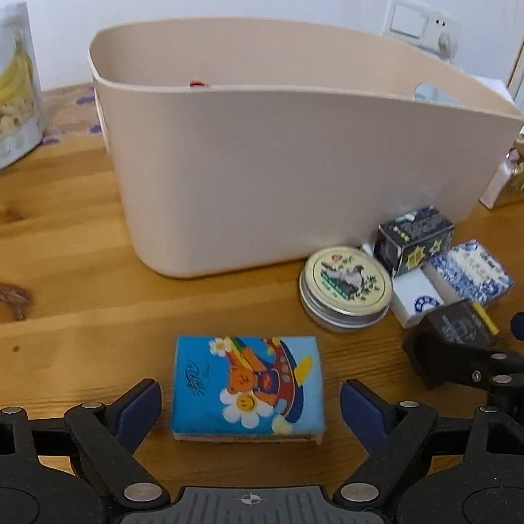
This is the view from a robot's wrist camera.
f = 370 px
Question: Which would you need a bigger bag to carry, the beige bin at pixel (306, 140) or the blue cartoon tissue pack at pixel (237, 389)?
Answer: the beige bin

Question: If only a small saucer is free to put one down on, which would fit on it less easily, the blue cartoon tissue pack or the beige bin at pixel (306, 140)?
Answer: the beige bin

